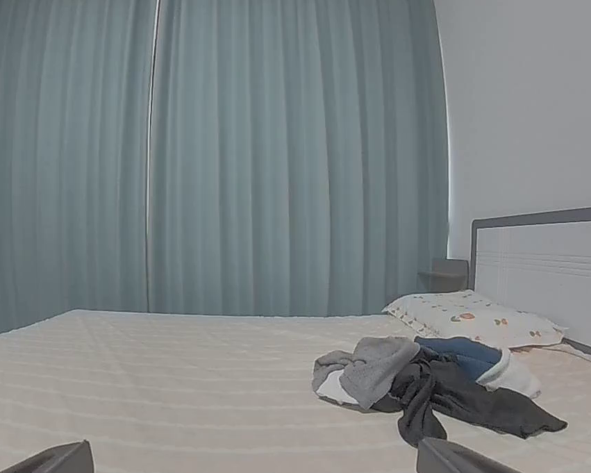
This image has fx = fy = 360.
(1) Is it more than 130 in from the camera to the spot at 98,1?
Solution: no
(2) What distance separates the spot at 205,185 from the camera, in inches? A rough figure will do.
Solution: approx. 75 in
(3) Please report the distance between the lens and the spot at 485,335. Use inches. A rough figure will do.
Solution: approx. 41 in
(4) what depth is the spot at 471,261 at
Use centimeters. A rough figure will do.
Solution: approx. 170 cm
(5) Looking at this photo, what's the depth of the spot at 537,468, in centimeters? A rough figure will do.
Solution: approx. 42 cm
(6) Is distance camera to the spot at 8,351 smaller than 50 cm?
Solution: no
